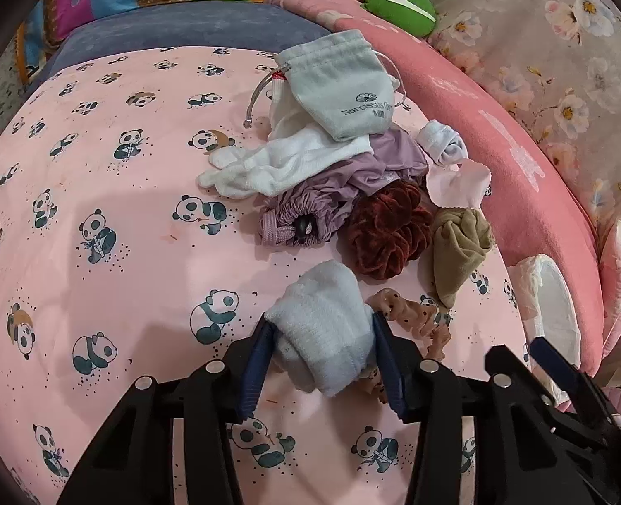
From where the camera sits, does the point at x=115, y=281 lie nearer than the point at x=138, y=183?
1) Yes
2) No
1
How far off is the point at x=378, y=264 from whoever took this picture?
1) 0.145 m
2) 0.268 m
1
How far is the point at x=348, y=190 from where the picture was taken?
1) 0.070 m
2) 0.143 m
2
If you measured from the camera, would the point at x=449, y=376 or the point at x=148, y=292 be closer?
1) the point at x=148, y=292
2) the point at x=449, y=376
2
Report the point-to-point distance between the point at x=115, y=281 and the point at x=348, y=190.
1) 0.078 m
2) 0.145 m
3) 0.272 m
4) 0.041 m
2
